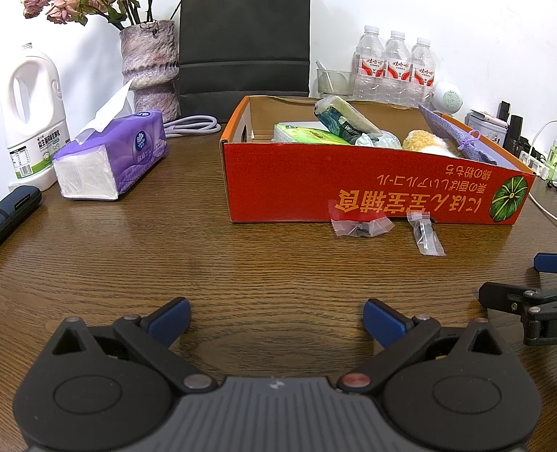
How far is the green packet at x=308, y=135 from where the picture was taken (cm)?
Somewhere near 22.4 cm.
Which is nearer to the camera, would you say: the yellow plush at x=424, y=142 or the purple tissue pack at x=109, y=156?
That's the purple tissue pack.
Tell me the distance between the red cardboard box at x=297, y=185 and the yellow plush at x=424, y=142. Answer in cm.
~18.0 cm
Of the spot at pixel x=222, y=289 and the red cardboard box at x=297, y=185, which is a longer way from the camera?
Probably the red cardboard box at x=297, y=185.
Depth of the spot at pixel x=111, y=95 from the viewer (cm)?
57.6 cm.
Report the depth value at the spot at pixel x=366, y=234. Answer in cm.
21.2 cm, roughly.
